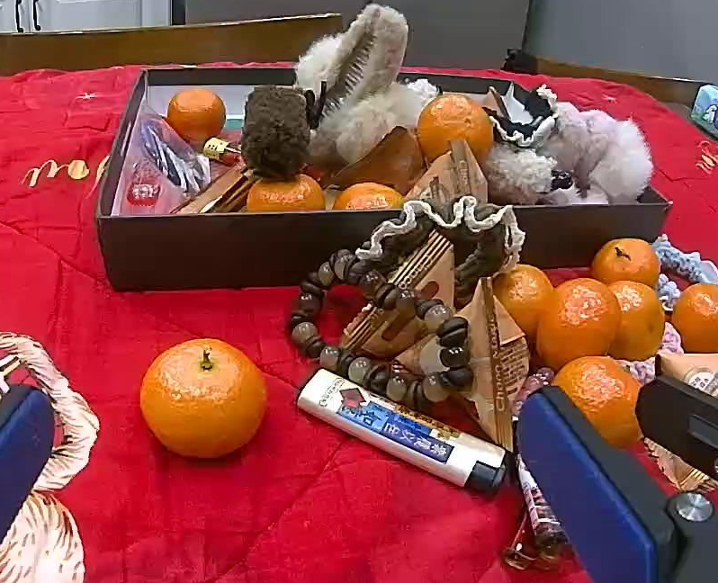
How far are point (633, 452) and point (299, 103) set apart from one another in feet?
0.756

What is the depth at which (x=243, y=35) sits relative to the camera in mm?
692

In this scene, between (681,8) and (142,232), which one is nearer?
(142,232)

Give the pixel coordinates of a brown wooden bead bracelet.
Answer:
[375,320]

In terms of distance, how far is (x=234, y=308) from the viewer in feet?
0.780

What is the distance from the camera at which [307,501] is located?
17.0 centimetres

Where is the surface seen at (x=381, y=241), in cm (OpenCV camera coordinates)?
(0.9, -1.9, 21.2)

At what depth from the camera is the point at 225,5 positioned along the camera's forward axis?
3.660 ft

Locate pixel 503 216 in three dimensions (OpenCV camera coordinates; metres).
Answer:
(0.057, -0.028, 0.211)

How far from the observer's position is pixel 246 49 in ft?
2.309

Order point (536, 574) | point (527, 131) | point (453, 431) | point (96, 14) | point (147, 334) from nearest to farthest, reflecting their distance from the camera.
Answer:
point (536, 574) → point (453, 431) → point (147, 334) → point (527, 131) → point (96, 14)

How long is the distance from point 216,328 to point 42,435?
0.132 meters

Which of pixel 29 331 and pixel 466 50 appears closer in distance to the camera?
pixel 29 331

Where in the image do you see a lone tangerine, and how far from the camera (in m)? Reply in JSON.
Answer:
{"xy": [204, 399], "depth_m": 0.165}

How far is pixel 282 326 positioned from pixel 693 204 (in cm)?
36.1

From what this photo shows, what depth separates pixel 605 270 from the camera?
27.2 centimetres

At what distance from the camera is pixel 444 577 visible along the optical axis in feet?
0.503

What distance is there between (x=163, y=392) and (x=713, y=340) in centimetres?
25.1

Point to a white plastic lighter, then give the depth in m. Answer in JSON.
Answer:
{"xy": [402, 428], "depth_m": 0.190}

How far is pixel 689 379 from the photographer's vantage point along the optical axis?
19.4 centimetres
